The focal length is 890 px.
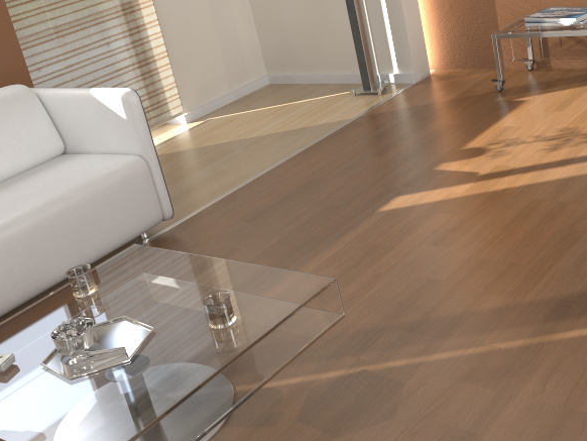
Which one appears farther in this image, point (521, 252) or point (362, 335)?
point (521, 252)

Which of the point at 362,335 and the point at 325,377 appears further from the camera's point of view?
the point at 362,335

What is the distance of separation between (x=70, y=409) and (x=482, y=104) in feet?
10.2

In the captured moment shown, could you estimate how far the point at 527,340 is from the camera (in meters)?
2.57

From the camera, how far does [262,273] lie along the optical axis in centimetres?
268

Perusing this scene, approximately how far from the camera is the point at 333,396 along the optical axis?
2.55m

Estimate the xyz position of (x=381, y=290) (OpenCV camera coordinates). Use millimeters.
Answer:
(303, 238, 3056)

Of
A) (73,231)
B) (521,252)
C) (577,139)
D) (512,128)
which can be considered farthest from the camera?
(512,128)

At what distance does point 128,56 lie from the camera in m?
5.29

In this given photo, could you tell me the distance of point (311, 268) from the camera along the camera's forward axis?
131 inches

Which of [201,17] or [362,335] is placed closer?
[362,335]

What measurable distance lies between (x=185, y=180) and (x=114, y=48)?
108 centimetres

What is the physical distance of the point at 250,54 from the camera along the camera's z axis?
6.05 m

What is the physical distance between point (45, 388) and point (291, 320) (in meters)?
0.65

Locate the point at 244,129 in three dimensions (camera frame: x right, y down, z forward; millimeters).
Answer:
(-285, -533, 5262)

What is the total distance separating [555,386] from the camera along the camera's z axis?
7.69 ft

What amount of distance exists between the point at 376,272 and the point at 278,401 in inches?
29.9

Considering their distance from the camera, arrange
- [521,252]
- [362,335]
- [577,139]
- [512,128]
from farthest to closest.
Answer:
[512,128], [577,139], [521,252], [362,335]

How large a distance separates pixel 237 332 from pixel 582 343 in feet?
3.18

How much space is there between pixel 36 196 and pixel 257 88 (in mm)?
2730

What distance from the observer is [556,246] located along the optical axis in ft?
10.0

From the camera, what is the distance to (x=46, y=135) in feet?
13.6

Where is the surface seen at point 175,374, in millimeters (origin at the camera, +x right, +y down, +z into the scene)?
(-290, 382, 2257)
